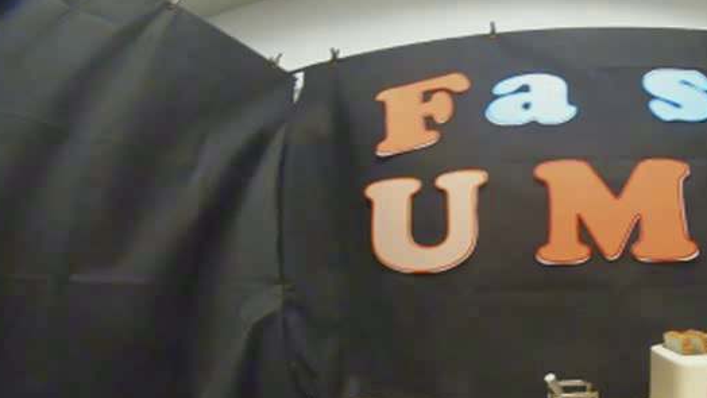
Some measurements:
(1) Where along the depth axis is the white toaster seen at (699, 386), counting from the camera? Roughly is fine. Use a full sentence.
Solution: The camera is separated from the white toaster seen at (699, 386) by 45 cm.
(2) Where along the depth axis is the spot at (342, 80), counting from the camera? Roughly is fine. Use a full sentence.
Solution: The camera is separated from the spot at (342, 80) by 143 cm.
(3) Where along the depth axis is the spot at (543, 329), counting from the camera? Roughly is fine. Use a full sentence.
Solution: The camera is separated from the spot at (543, 329) by 92 cm.
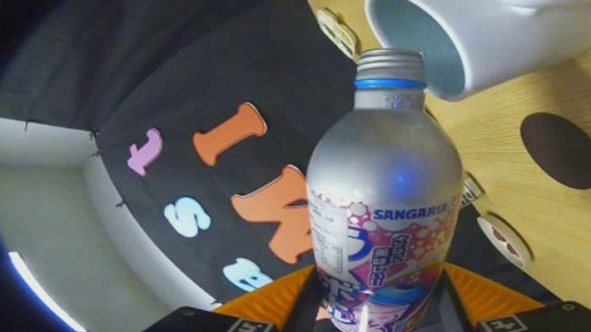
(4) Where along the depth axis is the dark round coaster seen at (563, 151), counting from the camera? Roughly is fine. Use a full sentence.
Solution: The camera is separated from the dark round coaster seen at (563, 151) by 14 cm.
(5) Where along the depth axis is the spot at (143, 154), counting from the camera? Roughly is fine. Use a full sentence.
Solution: The camera is separated from the spot at (143, 154) by 104 cm.
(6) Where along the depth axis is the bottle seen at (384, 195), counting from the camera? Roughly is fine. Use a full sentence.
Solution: The camera is separated from the bottle seen at (384, 195) by 8 cm.
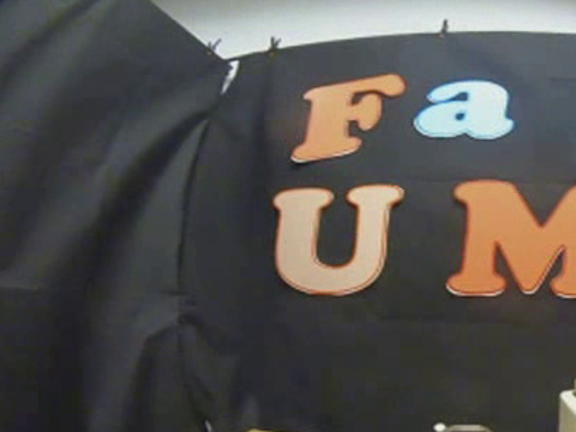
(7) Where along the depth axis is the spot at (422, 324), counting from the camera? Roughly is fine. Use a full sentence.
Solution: The camera is separated from the spot at (422, 324) by 97 cm.
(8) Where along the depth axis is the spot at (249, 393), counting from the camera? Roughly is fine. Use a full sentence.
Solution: The camera is separated from the spot at (249, 393) by 115 cm.
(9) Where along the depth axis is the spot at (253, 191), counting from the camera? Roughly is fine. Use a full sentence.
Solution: The camera is separated from the spot at (253, 191) by 128 cm.
